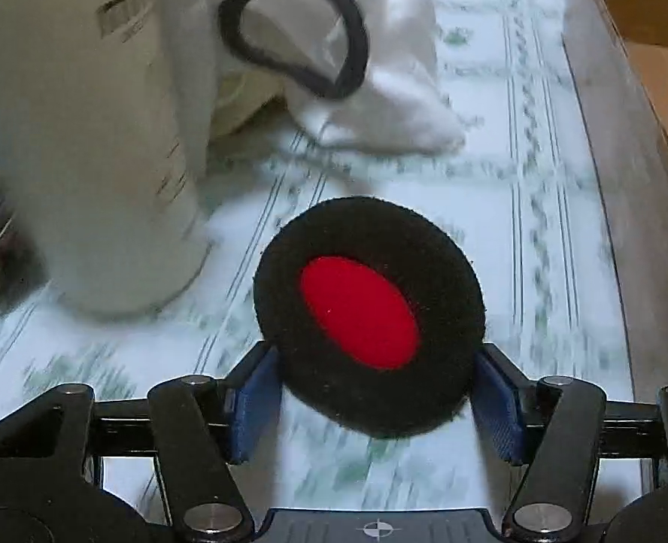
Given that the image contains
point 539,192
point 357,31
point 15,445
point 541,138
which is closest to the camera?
point 15,445

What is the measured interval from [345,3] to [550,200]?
11.2 centimetres

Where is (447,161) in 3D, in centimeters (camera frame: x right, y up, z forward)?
(4.9, 4.7, 23.7)

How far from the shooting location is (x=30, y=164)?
148 mm

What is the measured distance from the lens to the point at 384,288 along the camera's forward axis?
14.2 centimetres

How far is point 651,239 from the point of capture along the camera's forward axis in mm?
150

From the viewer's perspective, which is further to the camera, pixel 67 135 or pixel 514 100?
pixel 514 100

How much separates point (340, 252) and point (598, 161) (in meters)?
0.142

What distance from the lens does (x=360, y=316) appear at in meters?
0.141

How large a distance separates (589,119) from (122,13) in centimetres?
20.3

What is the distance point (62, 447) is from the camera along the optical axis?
0.070 metres

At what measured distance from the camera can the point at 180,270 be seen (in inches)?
7.83

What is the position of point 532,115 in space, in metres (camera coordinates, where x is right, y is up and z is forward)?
(0.096, 0.075, 0.254)

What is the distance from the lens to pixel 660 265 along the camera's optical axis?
0.140 meters

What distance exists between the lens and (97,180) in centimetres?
15.7

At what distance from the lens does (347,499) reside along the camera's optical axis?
14.6cm

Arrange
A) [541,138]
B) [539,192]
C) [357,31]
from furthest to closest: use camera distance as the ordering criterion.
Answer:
[541,138]
[539,192]
[357,31]

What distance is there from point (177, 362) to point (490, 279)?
0.111 metres

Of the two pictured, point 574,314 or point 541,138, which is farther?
point 541,138

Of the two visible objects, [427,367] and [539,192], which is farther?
[539,192]

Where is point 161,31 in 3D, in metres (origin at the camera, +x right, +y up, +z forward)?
(-0.056, 0.074, 0.161)

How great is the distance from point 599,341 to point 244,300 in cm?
12.2

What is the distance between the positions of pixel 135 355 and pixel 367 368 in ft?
0.288
